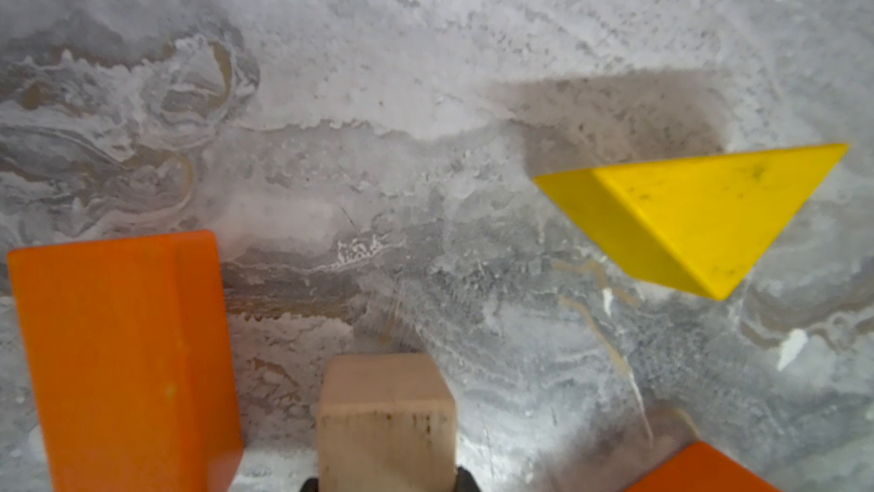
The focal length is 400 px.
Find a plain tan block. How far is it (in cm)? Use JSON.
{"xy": [386, 407], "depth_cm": 7.8}
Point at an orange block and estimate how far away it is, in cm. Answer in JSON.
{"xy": [122, 313], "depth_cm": 7.4}
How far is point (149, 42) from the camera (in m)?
0.093
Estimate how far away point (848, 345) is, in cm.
12.0
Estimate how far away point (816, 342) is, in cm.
11.9
